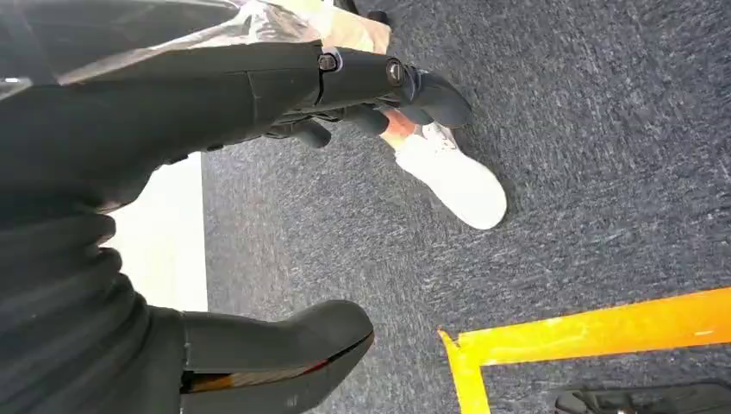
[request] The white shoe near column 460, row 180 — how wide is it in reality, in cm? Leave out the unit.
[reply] 8.8
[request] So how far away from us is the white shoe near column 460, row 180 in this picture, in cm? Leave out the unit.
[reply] 63.3
